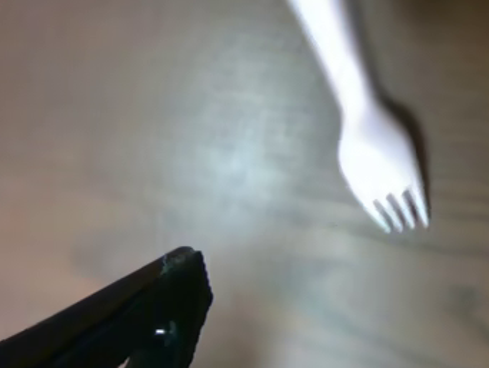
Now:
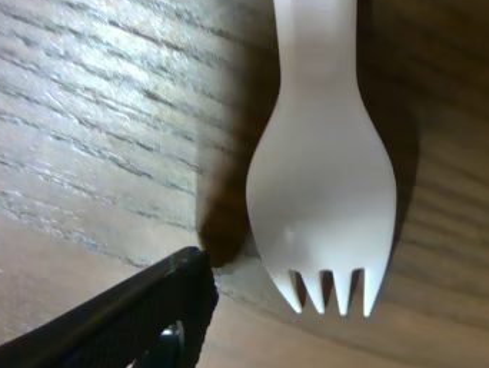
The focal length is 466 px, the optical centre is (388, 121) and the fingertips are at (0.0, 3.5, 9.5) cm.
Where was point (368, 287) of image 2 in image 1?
[419, 204]
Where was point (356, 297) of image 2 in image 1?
[415, 214]
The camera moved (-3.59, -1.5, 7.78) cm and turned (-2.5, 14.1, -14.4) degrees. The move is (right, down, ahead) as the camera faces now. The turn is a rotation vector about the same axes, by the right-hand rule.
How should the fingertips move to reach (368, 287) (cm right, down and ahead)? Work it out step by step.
In image 1: (419, 204)
Lens distortion: small
With the camera's turn undone = (419, 204) rotated by (2.5, -14.1, 14.4) degrees = (285, 175)
Disparity in y = 175 - 287 = -112 px
Pixels from centre = 175 - 121 = 54 px
Depth = (focal length × move down - pixels from centre × move ahead) / disparity = (466 × (-1.5) - 54 × 7.78) / (-112) = (-699 - 420.12) / (-112) = -1119.12 / (-112) = 10.0 cm
Right of the camera = (x - centre x) × depth / focal length = (368 - 388) × 10.0 / 466 = -0.4 cm
Down from the camera = (y - centre y) × depth / focal length = (287 - 121) × 10.0 / 466 = 3.6 cm
Offset = (right, down, depth) - fingertips = (-0.4, 3.6, 10.0) - (0.0, 3.5, 9.5) = (-0.4, 0.1, 0.5) cm
Is that point where the fingertips would close? yes
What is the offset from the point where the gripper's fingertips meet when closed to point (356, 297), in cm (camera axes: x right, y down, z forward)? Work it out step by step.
In image 1: (415, 214)
Lens distortion: small
With the camera's turn undone = (415, 214) rotated by (2.5, -14.1, 14.4) degrees = (279, 184)
Disparity in y = 184 - 297 = -113 px
Pixels from centre = 184 - 121 = 63 px
Depth = (focal length × move down - pixels from centre × move ahead) / disparity = (466 × (-1.5) - 63 × 7.78) / (-113) = (-699 - 490.14) / (-113) = -1189.14 / (-113) = 10.5 cm
Right of the camera = (x - centre x) × depth / focal length = (356 - 388) × 10.5 / 466 = -0.7 cm
Down from the camera = (y - centre y) × depth / focal length = (297 - 121) × 10.5 / 466 = 4.0 cm
Offset = (right, down, depth) - fingertips = (-0.7, 4.0, 10.5) - (0.0, 3.5, 9.5) = (-0.7, 0.5, 1.0) cm
Is that point where the fingertips would close? maybe
